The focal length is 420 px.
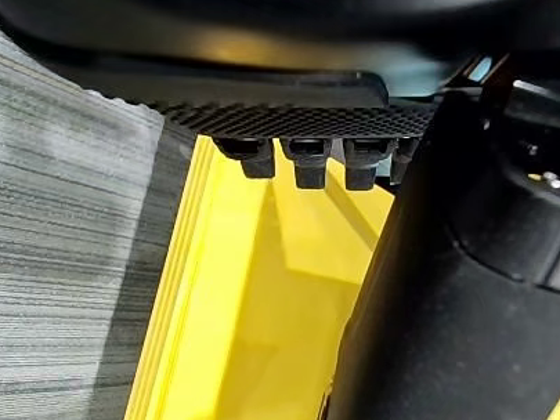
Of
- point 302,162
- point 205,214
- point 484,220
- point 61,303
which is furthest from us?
point 61,303

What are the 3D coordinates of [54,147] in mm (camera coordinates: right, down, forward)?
(-305, -86, 632)

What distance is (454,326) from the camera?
0.06 m

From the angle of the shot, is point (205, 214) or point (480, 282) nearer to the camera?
point (480, 282)

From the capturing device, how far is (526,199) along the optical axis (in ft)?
0.16

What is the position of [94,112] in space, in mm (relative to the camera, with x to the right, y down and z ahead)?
(-264, -141, 658)

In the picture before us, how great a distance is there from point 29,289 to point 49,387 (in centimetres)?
15.8

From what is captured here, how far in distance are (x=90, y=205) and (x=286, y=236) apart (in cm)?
30.6

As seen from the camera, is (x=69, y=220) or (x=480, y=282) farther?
(x=69, y=220)

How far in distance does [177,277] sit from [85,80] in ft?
1.42

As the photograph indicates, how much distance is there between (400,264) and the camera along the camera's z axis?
63 mm

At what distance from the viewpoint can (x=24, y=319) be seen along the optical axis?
64.2cm

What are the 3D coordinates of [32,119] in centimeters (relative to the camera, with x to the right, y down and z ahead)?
(-32.1, -11.9, 60.9)

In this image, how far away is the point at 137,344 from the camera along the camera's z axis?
769mm

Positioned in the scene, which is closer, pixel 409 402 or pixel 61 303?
pixel 409 402

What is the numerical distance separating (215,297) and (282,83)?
471 millimetres

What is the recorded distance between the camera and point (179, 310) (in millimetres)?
474

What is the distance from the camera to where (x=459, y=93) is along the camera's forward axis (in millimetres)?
60

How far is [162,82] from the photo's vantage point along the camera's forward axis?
0.213 feet

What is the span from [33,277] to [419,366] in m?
0.69

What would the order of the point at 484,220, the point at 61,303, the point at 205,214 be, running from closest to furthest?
1. the point at 484,220
2. the point at 205,214
3. the point at 61,303

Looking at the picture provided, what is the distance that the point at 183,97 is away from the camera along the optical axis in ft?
0.23

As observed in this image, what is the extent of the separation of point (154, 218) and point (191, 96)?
2.323 ft
